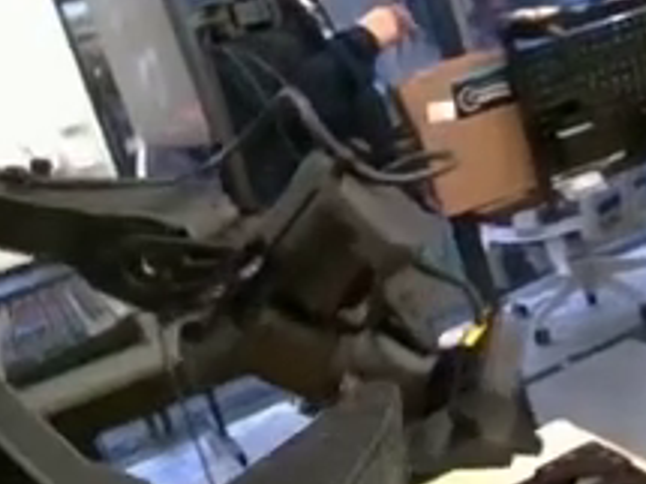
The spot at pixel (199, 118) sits 43.8 in from the camera.
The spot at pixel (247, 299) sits 21.0 in from the camera.
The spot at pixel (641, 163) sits 95.4 in from the camera.
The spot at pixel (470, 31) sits 151.4 in from the camera.
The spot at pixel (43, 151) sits 124.6 in from the camera.
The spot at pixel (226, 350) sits 21.1 in from the camera.
